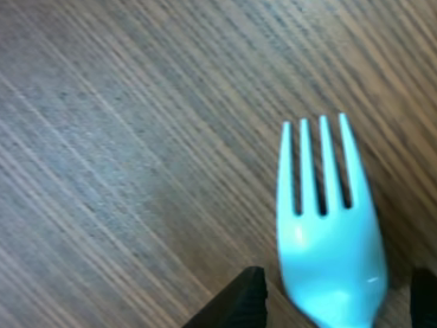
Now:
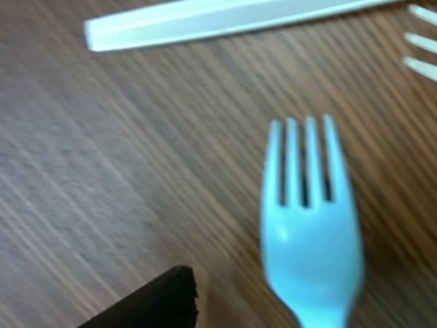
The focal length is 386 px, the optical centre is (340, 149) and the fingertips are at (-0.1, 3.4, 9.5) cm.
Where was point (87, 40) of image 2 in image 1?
out of view
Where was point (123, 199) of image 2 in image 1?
[125, 144]
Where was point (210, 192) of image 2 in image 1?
[216, 134]
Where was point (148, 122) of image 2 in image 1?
[149, 60]
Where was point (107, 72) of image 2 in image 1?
[103, 6]
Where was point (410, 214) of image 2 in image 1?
[435, 156]
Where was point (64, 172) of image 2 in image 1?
[63, 116]
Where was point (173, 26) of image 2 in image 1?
out of view
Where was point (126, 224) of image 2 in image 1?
[129, 171]
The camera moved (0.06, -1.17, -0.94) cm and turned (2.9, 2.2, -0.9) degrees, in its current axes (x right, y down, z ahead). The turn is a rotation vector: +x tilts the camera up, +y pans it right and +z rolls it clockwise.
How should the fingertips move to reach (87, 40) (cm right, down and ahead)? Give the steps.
Same point in image 1: out of view, so can't triangulate
Depth by eye ≈ 11.0 cm
Right of the camera = (x − centre x) × depth / focal length = (87 − 340) × 11.0 / 386 = -7.2 cm
Down from the camera = (y − centre y) × depth / focal length = (40 − 149) × 11.0 / 386 = -3.1 cm
From the fingertips = (right, down, depth) − fingertips = (-7.2, -3.1, 11.0) − (-0.1, 3.4, 9.5) = (-7.1, -6.5, 1.5) cm
Between the fingers? no
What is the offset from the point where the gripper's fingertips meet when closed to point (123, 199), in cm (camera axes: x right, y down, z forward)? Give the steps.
Same point in image 1: (125, 144)
Lens distortion: small
Without the rotation = (125, 144) rotated by (-2.9, -2.2, 0.9) degrees = (105, 160)
Parallax in y = 160 − 199 = -39 px
Pixels from centre = 160 − 149 = 11 px
Depth = (focal length × move down − pixels from centre × move ahead) / parallax = (386 × (-1.17) − 11 × (-0.94)) / (-39) = (-451.62 − (-10.34)) / (-39) = -441.28 / (-39) = 11.3 cm
Right of the camera = (x − centre x) × depth / focal length = (123 − 340) × 11.3 / 386 = -6.4 cm
Down from the camera = (y − centre y) × depth / focal length = (199 − 149) × 11.3 / 386 = 1.5 cm
From the fingertips = (right, down, depth) − fingertips = (-6.4, 1.5, 11.3) − (-0.1, 3.4, 9.5) = (-6.3, -1.9, 1.8) cm
Between the fingers? no
